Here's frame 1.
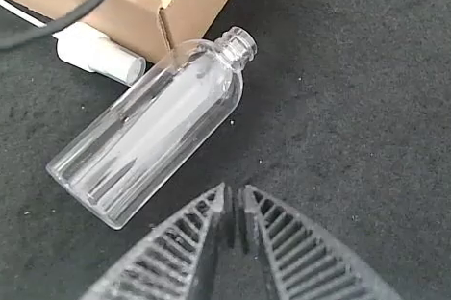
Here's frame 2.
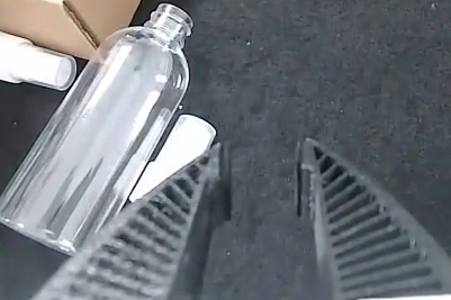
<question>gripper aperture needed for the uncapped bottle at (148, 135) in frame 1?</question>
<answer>3.8 centimeters</answer>
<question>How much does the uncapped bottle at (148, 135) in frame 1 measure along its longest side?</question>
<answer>10.1 centimeters</answer>
